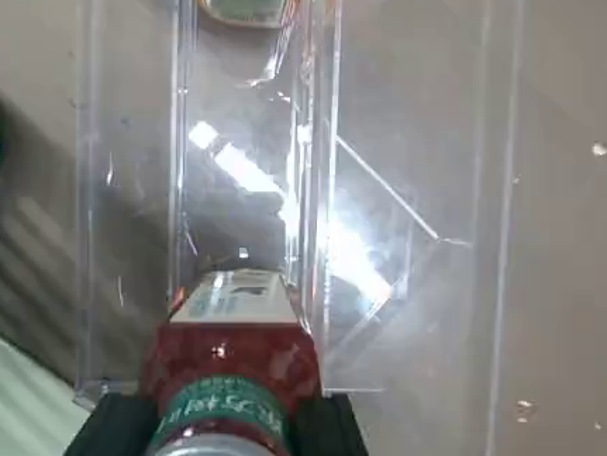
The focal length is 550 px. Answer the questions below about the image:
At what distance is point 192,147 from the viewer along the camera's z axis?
0.386 metres

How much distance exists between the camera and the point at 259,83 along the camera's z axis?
39.0 centimetres

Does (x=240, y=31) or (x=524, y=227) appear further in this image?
(x=524, y=227)

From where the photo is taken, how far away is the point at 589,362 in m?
0.428

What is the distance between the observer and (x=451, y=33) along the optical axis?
405 millimetres

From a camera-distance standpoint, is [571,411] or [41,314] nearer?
[41,314]

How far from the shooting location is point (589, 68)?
41.8cm

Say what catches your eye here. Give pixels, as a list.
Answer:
- tea bottle [235, 358]

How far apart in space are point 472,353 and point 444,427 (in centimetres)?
6.0

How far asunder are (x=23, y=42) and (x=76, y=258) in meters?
0.156

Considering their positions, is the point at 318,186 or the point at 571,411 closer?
the point at 318,186

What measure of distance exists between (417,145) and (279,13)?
0.506 ft

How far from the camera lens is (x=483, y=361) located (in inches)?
16.48

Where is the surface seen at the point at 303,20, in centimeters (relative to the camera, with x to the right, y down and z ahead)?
(-0.1, -14.7, 39.2)

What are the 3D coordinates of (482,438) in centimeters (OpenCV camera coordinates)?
(13.6, 16.2, 42.1)

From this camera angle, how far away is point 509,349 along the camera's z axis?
420 millimetres

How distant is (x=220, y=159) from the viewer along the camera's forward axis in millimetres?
389

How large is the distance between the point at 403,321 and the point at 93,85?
28.2 cm
